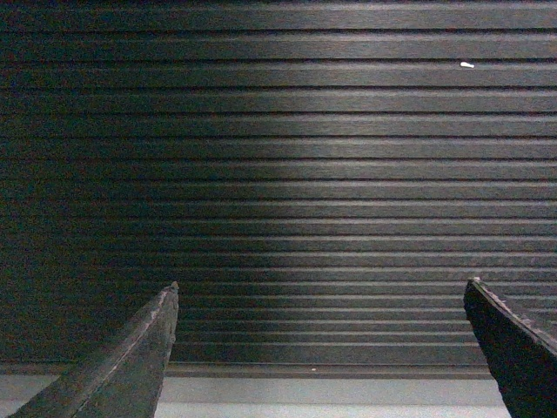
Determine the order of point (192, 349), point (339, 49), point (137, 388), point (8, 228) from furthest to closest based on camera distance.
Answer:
point (192, 349) > point (8, 228) > point (339, 49) > point (137, 388)

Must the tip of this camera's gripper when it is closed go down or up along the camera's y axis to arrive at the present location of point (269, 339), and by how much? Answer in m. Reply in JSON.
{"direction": "down", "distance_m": 0.146}

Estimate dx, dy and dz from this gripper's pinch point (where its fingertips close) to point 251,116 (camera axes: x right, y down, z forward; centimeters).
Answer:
(-4.2, -11.7, 22.6)

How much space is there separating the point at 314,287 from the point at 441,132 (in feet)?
0.733

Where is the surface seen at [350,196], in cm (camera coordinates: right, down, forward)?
(6.8, -2.1, 36.8)

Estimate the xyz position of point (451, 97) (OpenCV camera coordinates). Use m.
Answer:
(0.151, -0.108, 0.317)

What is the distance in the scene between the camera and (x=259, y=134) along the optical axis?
33.5 cm

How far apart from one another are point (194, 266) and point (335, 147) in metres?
0.215

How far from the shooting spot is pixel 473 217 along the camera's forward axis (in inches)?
14.66

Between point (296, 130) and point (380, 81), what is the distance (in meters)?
0.087

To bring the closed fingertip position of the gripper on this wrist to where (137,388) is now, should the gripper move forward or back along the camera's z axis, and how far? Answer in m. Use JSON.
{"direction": "back", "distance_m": 0.023}

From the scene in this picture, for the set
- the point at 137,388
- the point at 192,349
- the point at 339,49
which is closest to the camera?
the point at 137,388

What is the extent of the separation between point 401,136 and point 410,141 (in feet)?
0.033

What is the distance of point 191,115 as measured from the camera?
1.073 ft

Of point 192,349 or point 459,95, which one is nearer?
point 459,95

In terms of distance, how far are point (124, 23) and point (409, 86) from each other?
25.1 centimetres

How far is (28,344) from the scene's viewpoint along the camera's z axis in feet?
1.581

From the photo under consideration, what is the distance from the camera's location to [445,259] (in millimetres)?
399

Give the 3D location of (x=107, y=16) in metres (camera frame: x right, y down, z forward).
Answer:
(-0.149, -0.167, 0.289)

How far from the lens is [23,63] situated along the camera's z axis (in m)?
0.303

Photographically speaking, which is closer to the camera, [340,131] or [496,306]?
[496,306]

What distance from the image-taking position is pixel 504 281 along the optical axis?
416mm

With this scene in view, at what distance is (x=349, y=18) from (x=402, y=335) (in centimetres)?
38.9

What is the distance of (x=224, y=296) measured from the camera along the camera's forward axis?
438 mm

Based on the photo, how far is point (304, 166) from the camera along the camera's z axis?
350 millimetres

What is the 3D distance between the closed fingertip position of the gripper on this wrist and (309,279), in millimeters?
325

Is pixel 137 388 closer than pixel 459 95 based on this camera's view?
Yes
